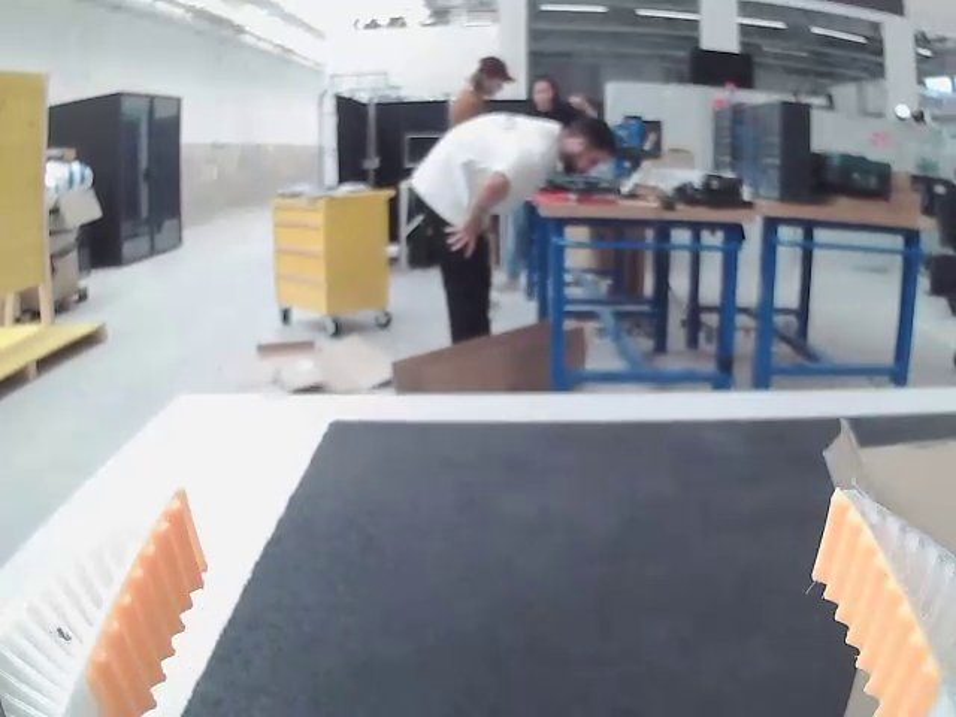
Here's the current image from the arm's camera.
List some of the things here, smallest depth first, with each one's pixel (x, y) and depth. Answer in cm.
- cardboard box: [916, 483]; 44.1 cm
- dark gray mat: [411, 569]; 64.0 cm
- cardboard box: [517, 360]; 323.0 cm
- blue workbench: [783, 348]; 390.4 cm
- yellow wooden pallet: [24, 350]; 409.8 cm
- black monitor: [653, 138]; 414.0 cm
- yellow tool cabinet: [332, 253]; 479.1 cm
- cardboard box: [63, 250]; 551.0 cm
- cardboard box: [72, 209]; 554.8 cm
- black storage cabinet: [130, 144]; 674.9 cm
- black monitor: [707, 67]; 768.4 cm

